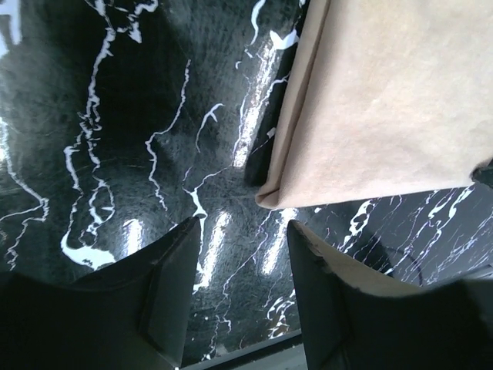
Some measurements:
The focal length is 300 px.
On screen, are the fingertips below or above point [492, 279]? Above.
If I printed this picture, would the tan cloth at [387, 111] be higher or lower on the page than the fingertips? Higher.
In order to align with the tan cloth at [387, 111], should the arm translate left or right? Right.
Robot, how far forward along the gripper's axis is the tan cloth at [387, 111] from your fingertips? About 2.6 inches.
